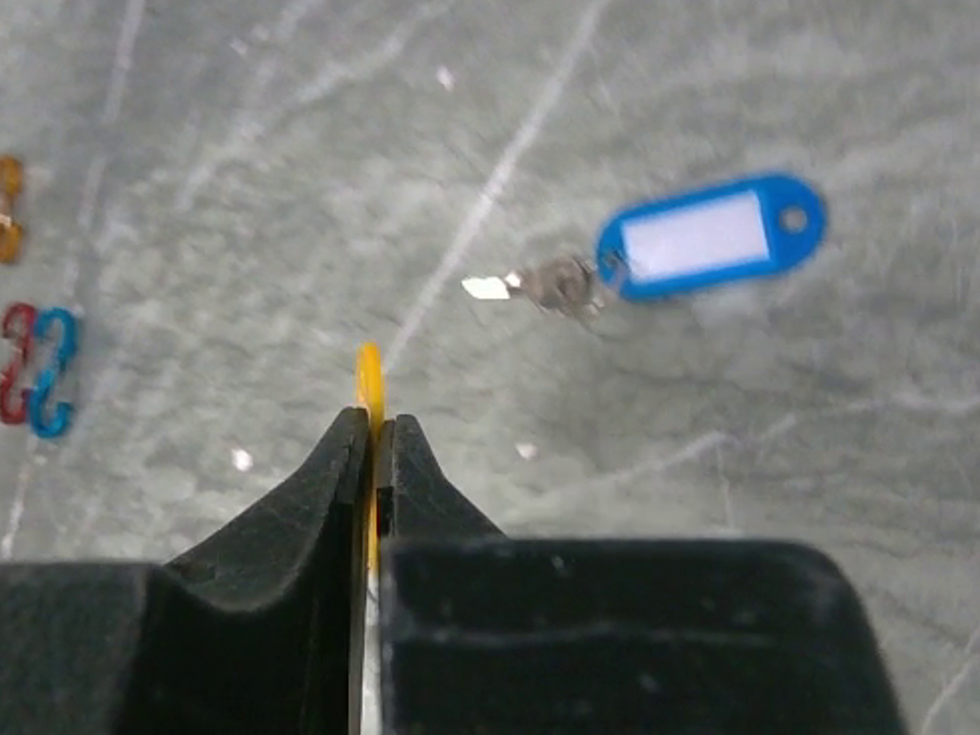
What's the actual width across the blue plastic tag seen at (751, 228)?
0.022 meters

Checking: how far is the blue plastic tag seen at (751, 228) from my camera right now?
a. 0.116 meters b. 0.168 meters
b. 0.168 meters

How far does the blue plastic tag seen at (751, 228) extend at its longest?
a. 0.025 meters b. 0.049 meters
b. 0.049 meters

